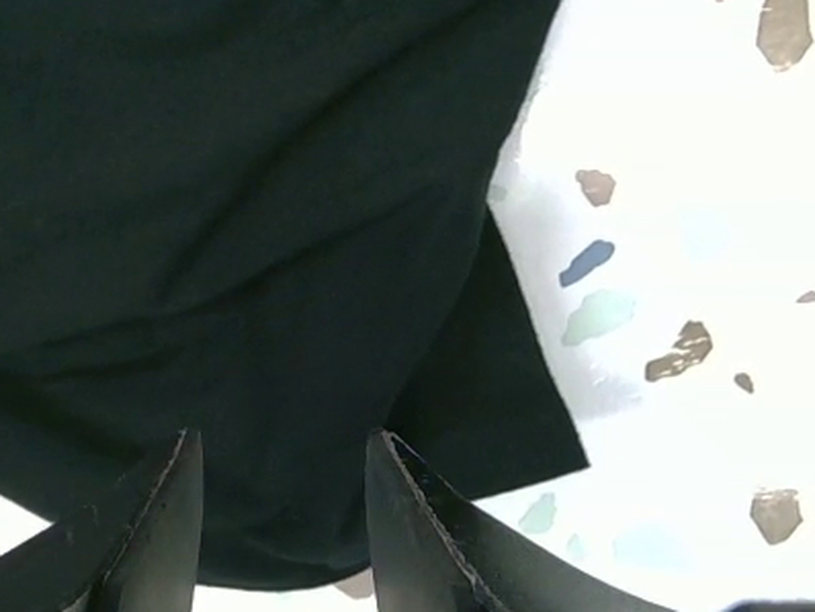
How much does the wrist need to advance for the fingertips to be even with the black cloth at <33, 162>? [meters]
0.100
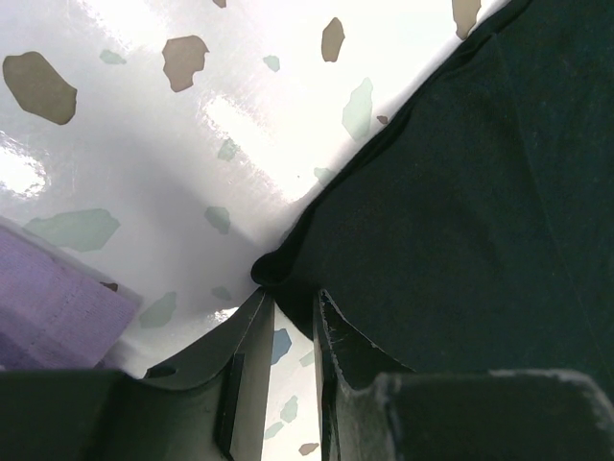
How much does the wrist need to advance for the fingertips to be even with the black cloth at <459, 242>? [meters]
0.036
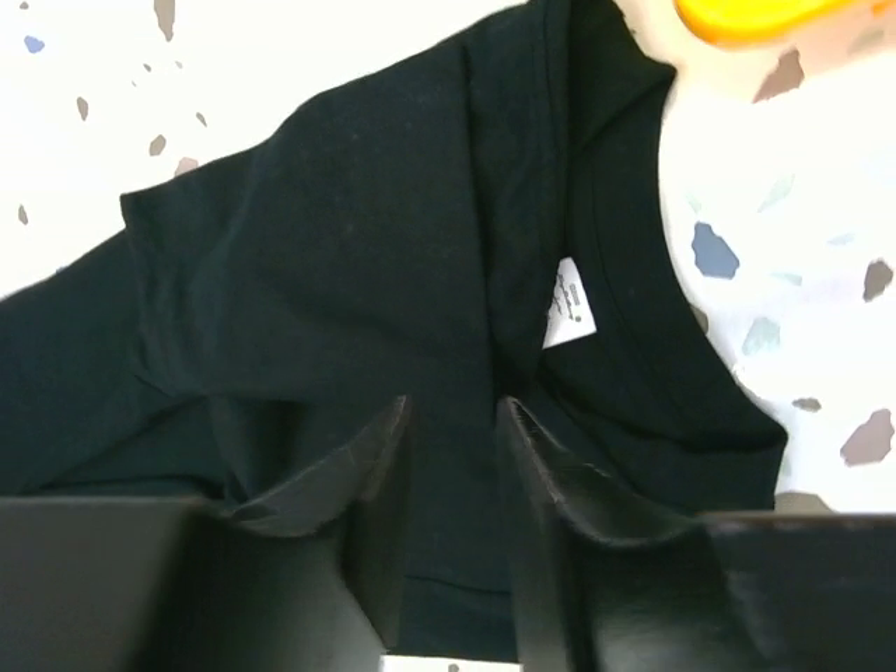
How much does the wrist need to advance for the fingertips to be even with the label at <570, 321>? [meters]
0.061
